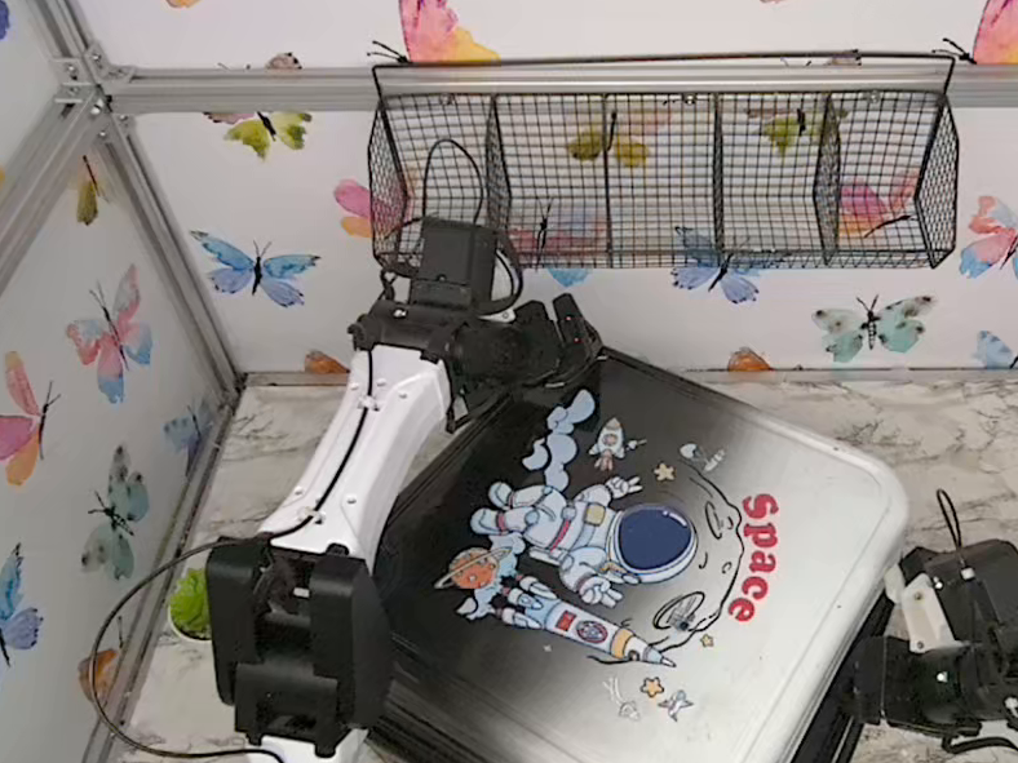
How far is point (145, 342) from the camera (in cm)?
109.9
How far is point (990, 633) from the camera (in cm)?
66.1
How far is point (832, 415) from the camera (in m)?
1.206
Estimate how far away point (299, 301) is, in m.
1.185
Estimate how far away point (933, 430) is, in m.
1.190
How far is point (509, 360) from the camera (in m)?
0.833
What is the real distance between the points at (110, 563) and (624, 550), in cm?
59.8
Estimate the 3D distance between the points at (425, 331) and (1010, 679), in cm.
46.3
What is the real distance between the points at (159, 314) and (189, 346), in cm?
8.0
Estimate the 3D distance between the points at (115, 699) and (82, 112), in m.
0.580
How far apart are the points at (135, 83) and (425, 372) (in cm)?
53.0
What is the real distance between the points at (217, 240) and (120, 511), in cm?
32.5
